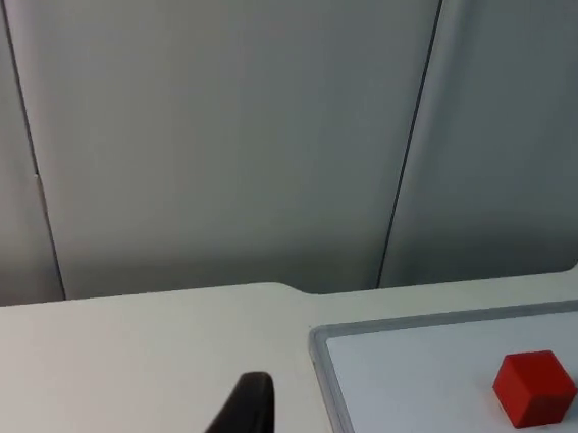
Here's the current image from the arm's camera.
- Does the gap between the lens and the surface at (449, 158) exceed 120 cm?
- No.
- Quick sanity check: the surface at (94, 431) more than 100 cm out from the camera?
- No.
- Could you estimate how far the surface at (54, 303) is from the camera?
- Depth: 68.5 cm.
- How far is the surface at (254, 339) from me, looking through this camera?
- Roughly 65.9 cm from the viewpoint.
- What's the camera depth reading for the surface at (496, 94)?
- 68.2 cm or so.
